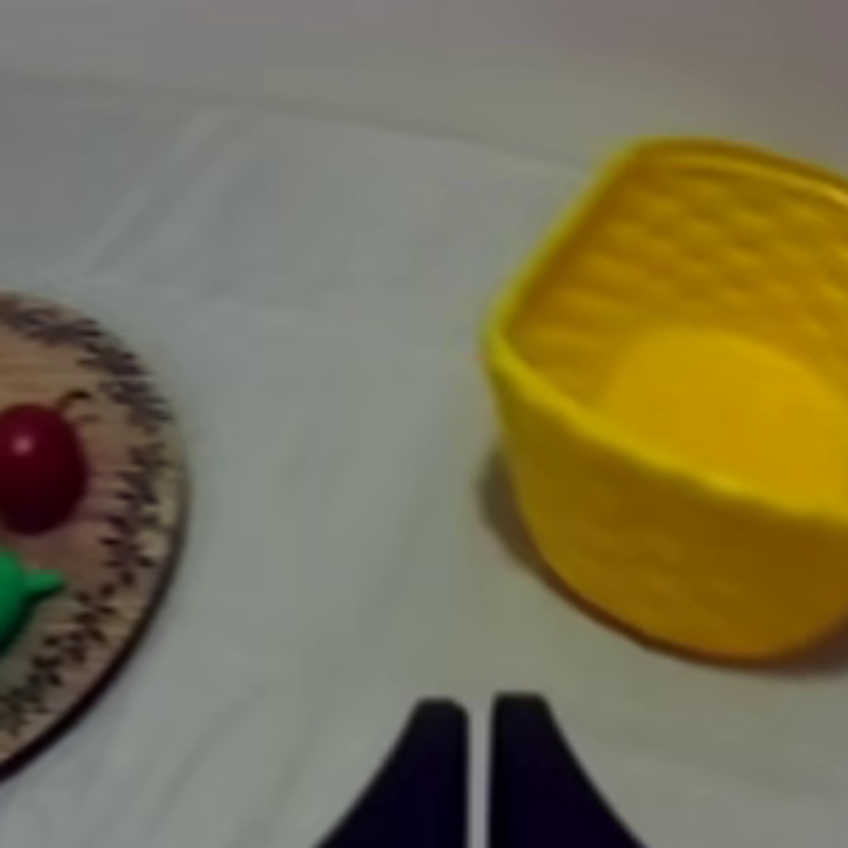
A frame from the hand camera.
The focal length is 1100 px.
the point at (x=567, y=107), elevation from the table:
35 mm
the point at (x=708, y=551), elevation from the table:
72 mm
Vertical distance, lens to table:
353 mm
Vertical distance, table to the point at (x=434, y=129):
0 mm
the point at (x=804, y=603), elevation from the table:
52 mm
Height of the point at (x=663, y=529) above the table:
75 mm
